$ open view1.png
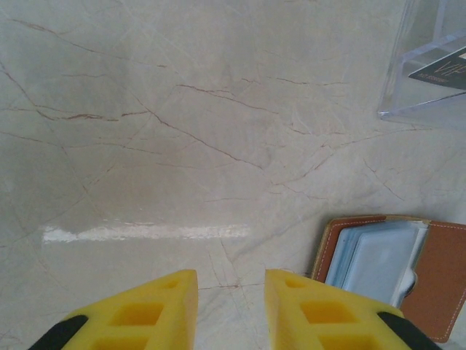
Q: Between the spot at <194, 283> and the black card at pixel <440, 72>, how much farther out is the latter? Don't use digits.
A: sixty-eight millimetres
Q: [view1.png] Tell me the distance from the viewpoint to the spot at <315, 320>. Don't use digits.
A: seventy-two millimetres
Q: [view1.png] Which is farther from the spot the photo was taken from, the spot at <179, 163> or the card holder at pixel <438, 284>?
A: the card holder at pixel <438, 284>
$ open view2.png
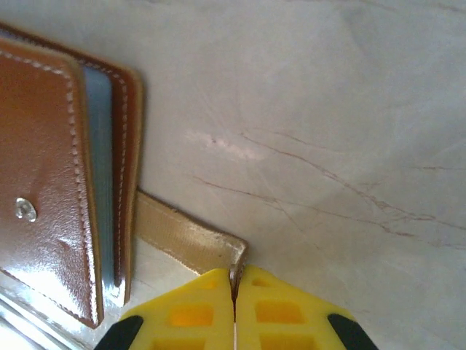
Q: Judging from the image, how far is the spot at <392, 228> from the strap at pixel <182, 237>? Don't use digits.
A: sixty-four millimetres
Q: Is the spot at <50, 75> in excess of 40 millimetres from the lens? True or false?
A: true
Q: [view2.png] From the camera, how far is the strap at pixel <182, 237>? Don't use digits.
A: ninety-nine millimetres
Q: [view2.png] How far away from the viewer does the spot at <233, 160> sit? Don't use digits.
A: eighty millimetres
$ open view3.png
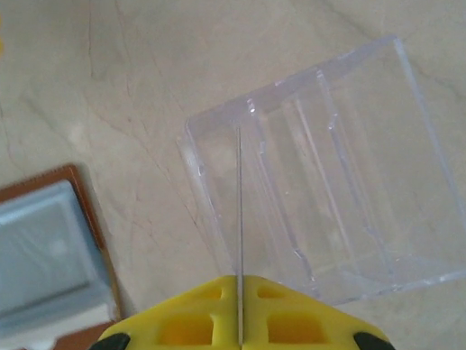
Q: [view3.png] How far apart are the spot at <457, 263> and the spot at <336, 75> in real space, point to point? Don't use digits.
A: one hundred twenty-eight millimetres
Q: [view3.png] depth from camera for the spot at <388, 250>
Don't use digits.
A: two hundred five millimetres
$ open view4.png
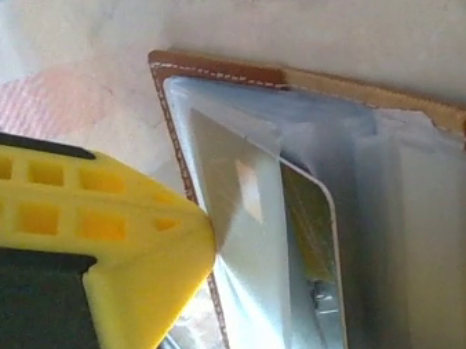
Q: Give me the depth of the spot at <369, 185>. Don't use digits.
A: eighty-five millimetres
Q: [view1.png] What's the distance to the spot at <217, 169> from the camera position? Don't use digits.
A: one hundred thirty millimetres
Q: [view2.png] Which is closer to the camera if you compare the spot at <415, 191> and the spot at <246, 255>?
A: the spot at <415, 191>
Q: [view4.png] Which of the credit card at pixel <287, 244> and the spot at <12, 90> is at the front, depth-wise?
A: the credit card at pixel <287, 244>
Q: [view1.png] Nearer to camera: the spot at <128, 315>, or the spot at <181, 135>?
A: the spot at <128, 315>
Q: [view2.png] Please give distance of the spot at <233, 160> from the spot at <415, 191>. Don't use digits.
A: forty-five millimetres
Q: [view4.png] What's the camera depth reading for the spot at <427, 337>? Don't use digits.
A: eighty-nine millimetres
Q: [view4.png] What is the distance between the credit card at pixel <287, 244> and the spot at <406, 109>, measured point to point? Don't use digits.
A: thirty-seven millimetres
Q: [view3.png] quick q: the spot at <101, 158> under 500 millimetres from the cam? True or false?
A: true
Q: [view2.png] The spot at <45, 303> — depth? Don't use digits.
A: one hundred eighty-two millimetres
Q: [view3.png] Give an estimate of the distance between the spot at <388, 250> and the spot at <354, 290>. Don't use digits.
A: thirty-one millimetres
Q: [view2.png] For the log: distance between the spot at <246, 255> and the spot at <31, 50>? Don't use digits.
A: seventy-nine millimetres
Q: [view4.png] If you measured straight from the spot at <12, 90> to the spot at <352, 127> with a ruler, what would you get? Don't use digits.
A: three hundred forty-seven millimetres
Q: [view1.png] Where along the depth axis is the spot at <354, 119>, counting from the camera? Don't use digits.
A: one hundred fifty-seven millimetres
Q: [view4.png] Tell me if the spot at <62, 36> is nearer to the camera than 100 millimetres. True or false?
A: false
